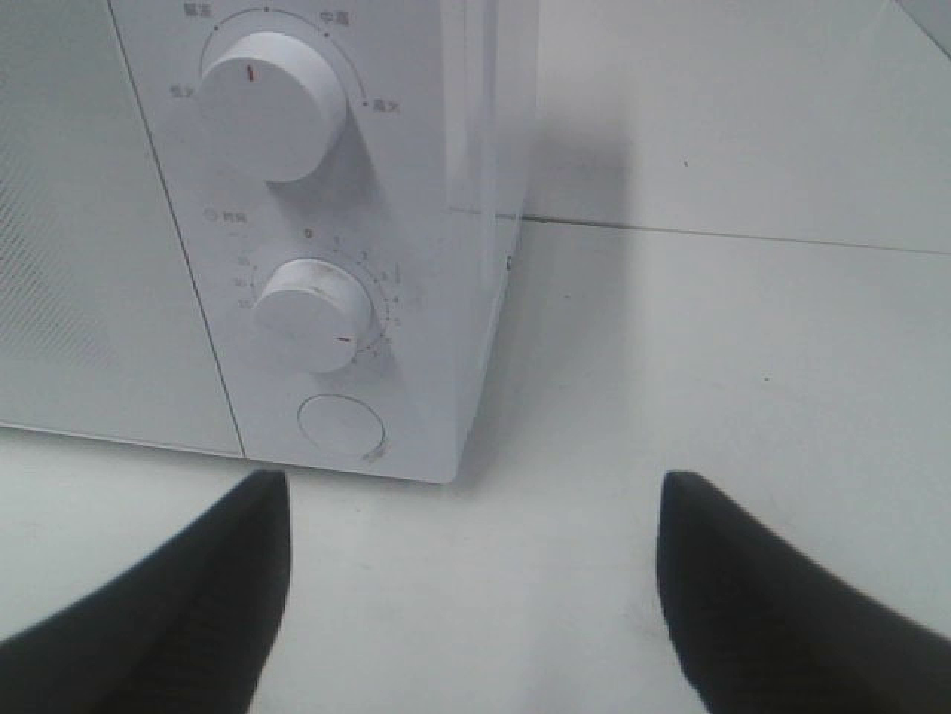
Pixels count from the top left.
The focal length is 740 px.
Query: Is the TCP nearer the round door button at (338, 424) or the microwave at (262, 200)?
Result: Go with the microwave.
